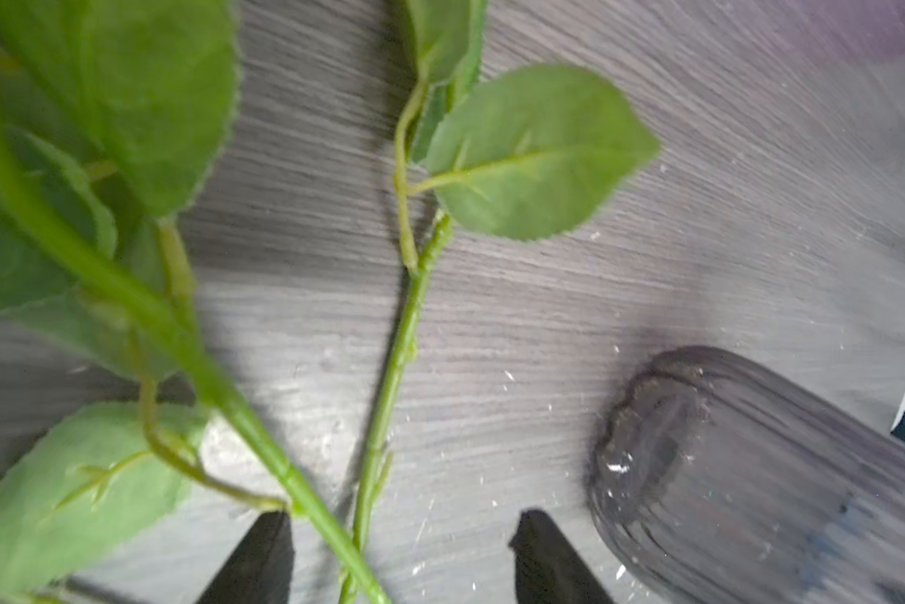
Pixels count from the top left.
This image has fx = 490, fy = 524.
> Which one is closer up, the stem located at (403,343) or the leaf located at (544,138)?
The leaf.
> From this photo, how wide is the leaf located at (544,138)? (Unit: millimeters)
About 43 millimeters.
